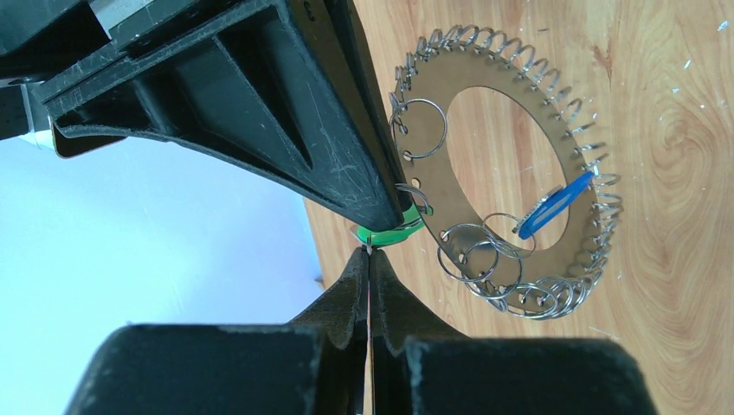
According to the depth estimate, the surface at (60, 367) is 510 millimeters from the camera.
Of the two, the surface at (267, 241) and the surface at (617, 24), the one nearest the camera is the surface at (617, 24).
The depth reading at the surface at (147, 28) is 92 millimeters.
